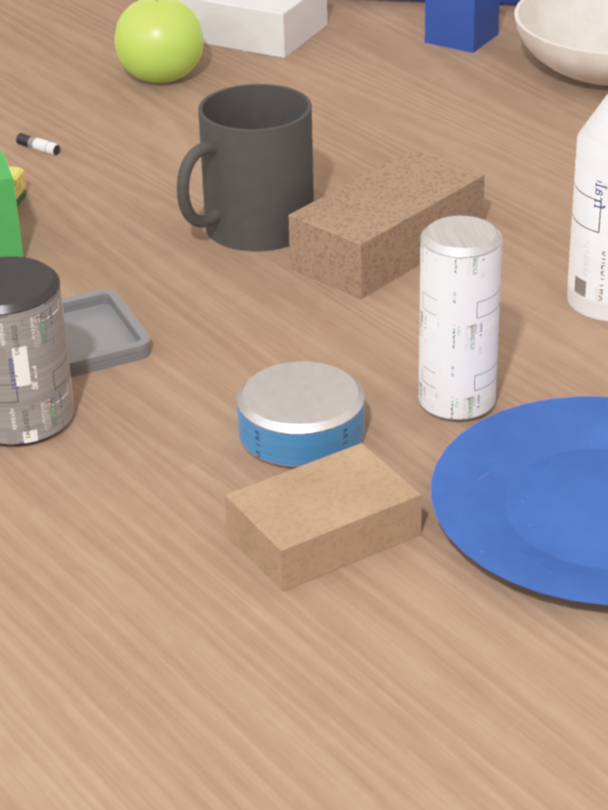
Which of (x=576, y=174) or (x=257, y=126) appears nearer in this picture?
(x=576, y=174)

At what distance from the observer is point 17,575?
1.113 m

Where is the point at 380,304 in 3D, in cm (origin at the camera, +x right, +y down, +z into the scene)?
(5.8, -7.6, 137.5)

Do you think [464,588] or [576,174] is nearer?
[464,588]

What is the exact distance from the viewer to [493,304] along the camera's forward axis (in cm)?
119.8

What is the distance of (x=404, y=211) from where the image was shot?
1396mm

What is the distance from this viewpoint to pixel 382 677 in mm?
1029

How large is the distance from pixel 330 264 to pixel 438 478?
0.927 ft

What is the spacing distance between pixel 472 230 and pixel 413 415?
14.0 cm

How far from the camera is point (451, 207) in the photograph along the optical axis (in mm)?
1428

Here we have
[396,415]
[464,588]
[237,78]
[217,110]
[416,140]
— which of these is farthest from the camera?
[237,78]

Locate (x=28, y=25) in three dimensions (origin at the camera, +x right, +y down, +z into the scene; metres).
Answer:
(-0.282, -0.387, 1.860)

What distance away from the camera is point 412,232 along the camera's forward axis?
140.0 cm

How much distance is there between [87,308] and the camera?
4.511 feet

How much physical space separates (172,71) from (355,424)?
24.25 inches

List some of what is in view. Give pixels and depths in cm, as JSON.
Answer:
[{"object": "box", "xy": [380, 221], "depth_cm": 138.3}, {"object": "can", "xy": [300, 413], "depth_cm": 119.1}]

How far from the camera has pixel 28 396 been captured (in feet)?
3.953

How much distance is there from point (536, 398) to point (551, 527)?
0.500ft
